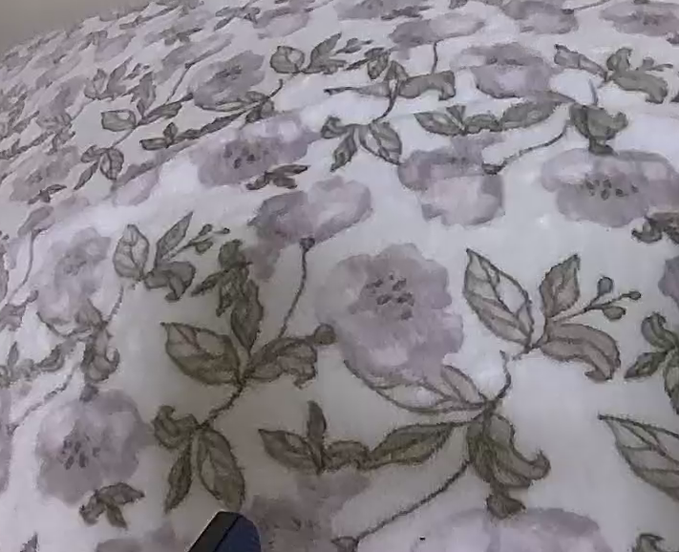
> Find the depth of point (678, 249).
23.4 centimetres
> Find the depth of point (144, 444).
25.1 centimetres
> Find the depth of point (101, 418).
26.7 centimetres
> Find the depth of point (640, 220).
24.9 centimetres
